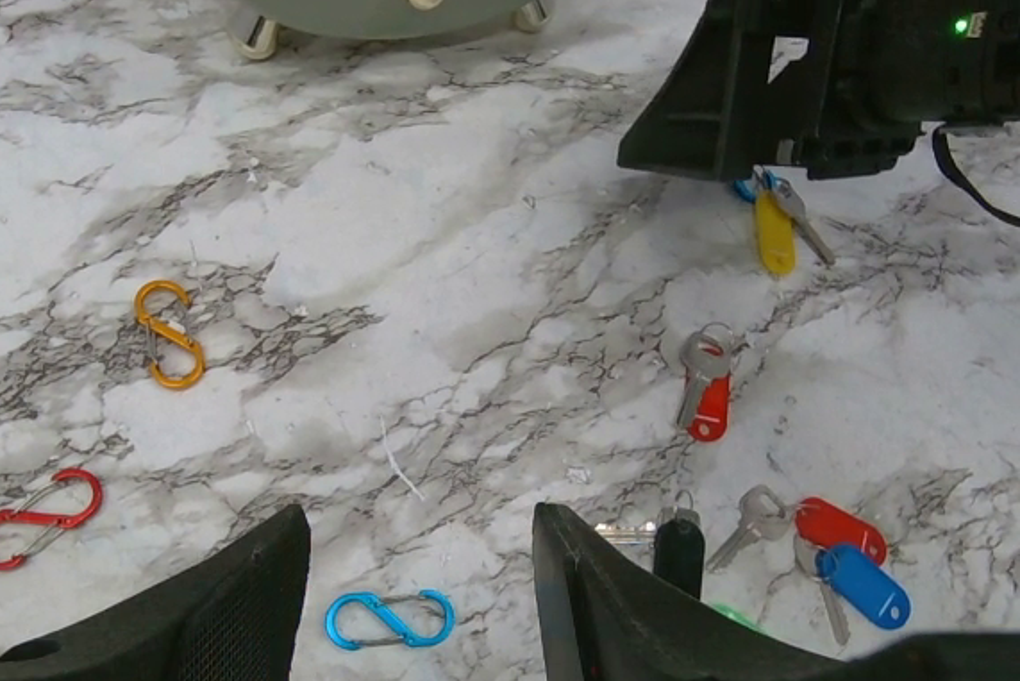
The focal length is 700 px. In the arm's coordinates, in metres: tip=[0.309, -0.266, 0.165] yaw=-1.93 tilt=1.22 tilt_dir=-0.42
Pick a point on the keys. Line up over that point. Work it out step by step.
Keys: at (838, 528)
Spot straight below the gripper: (379, 598)
Offset right in the image ~ 0.215 m
Offset up in the image ~ 0.034 m
Image right, in the arm's axes = (cos(yaw), sin(yaw)) = (cos(-1.93), sin(-1.93)) = (-0.352, -0.936)
Image up, in the arm's axes = (-sin(yaw), cos(yaw)) = (0.936, -0.352)
Move = offset right * image right + offset up * image up = 0.215 * (-0.352, -0.936) + 0.034 * (0.936, -0.352) = (-0.044, -0.213) m
New position = tip + move = (0.309, -0.266) + (-0.044, -0.213) = (0.265, -0.479) m
Length of the move = sqrt((-0.044)**2 + (-0.213)**2) = 0.217 m
Already lined up (within 0.02 m)? 0.217 >= 0.02, so no
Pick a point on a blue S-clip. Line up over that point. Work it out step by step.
Blue S-clip: at (390, 619)
Spot straight below the gripper: (379, 598)
Offset right in the image ~ 0.004 m
Offset up in the image ~ -0.008 m
Image right, in the arm's axes = (cos(yaw), sin(yaw)) = (cos(-1.93), sin(-1.93)) = (-0.352, -0.936)
Image up, in the arm's axes = (-sin(yaw), cos(yaw)) = (0.936, -0.352)
Move = offset right * image right + offset up * image up = 0.004 * (-0.352, -0.936) + (-0.008) * (0.936, -0.352) = (-0.009, -0.001) m
New position = tip + move = (0.309, -0.266) + (-0.009, -0.001) = (0.300, -0.267) m
Length of the move = sqrt((-0.009)**2 + (-0.001)**2) = 0.009 m
Already lined up (within 0.02 m)? 0.009 < 0.02, so yes
